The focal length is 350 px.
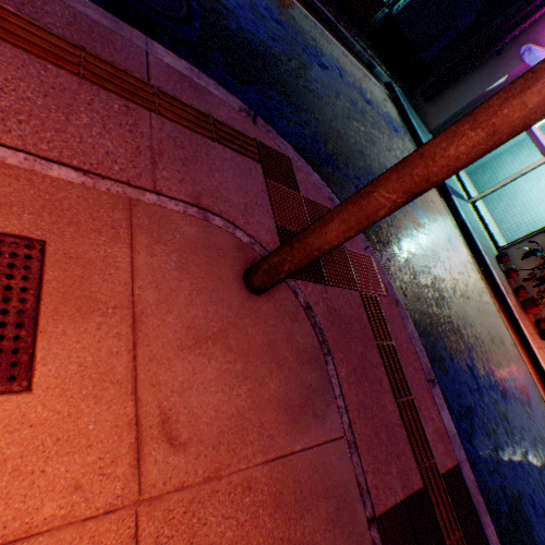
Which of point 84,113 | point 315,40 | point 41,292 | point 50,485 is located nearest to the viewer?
point 50,485

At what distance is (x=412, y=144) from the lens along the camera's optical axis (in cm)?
977

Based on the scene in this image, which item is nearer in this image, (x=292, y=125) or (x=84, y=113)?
(x=84, y=113)

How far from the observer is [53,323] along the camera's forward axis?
1.53 m

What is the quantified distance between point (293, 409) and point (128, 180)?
1.71m

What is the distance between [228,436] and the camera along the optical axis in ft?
6.00

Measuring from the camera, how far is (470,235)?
8.64 meters

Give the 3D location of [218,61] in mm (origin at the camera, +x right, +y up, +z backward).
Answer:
(-622, 2476, -3987)

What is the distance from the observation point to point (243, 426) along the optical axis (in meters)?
1.91

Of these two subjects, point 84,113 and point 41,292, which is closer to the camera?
point 41,292

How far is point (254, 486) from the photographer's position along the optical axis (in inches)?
71.1

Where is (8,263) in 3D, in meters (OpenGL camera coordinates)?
(-1.09, 0.04, -1.51)

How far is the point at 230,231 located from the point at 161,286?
737 mm

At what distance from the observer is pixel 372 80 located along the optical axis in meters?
10.1

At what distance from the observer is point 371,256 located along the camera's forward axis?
12.8 ft

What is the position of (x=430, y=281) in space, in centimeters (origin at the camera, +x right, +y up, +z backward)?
(256, -14, -551)

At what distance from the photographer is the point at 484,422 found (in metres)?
4.51

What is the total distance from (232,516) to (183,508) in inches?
10.1

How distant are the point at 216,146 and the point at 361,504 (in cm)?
274

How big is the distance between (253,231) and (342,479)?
69.2 inches

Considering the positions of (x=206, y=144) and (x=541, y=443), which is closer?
(x=206, y=144)

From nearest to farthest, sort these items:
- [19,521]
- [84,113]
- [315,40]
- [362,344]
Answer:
[19,521]
[84,113]
[362,344]
[315,40]

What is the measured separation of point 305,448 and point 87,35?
3.08 meters
